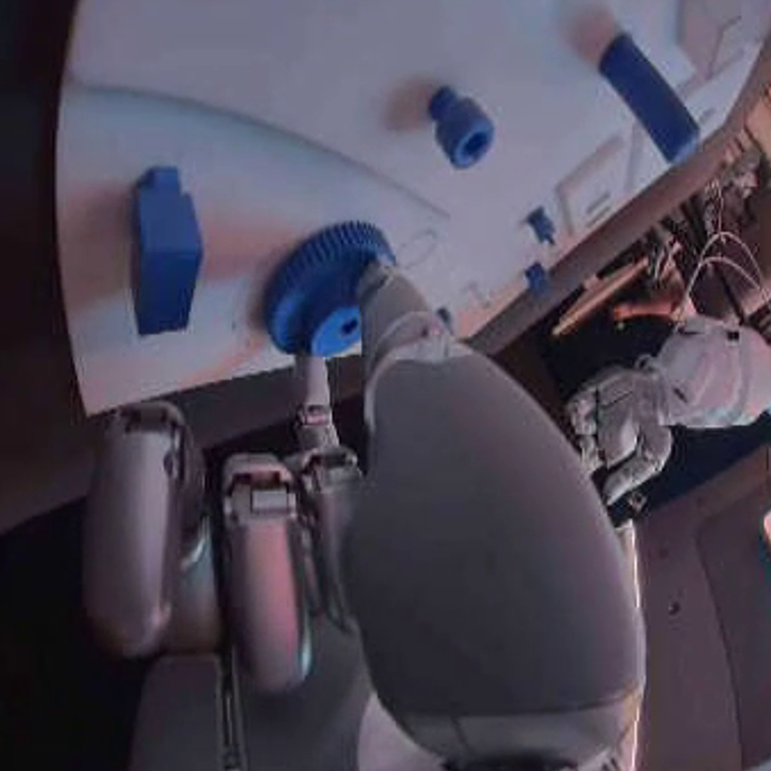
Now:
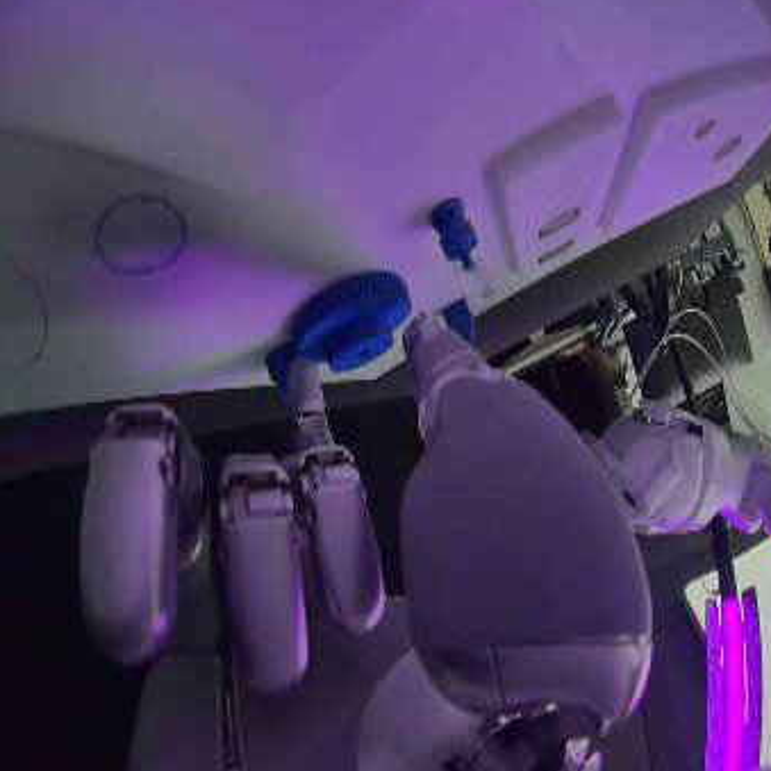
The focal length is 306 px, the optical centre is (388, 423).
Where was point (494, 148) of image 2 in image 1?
[560, 180]
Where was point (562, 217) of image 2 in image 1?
[600, 198]
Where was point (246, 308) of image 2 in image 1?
[434, 285]
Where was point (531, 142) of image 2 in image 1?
[578, 170]
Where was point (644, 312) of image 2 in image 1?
[687, 240]
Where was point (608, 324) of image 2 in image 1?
[658, 256]
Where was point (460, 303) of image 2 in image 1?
[537, 265]
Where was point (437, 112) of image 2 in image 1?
[537, 176]
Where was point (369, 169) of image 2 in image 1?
[507, 206]
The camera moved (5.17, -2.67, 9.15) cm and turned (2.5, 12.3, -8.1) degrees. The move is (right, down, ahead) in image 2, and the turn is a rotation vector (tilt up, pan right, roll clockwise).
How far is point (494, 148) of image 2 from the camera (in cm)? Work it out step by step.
Match in image 1: (560, 180)
Lens distortion: too large to triangulate
Depth ≈ 8.1 cm
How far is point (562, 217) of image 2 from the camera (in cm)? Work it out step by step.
Match in image 1: (600, 198)
Lens distortion: too large to triangulate
Depth ≈ 12.5 cm
